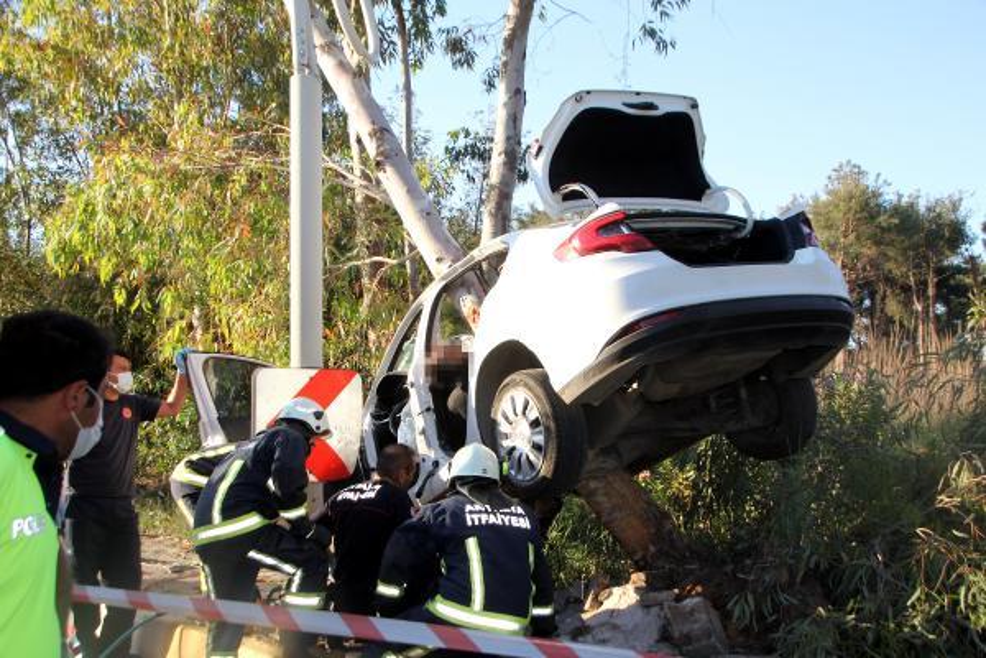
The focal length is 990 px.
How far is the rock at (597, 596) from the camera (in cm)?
647.7
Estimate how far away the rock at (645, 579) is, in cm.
612.1
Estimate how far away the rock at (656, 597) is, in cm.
579.7
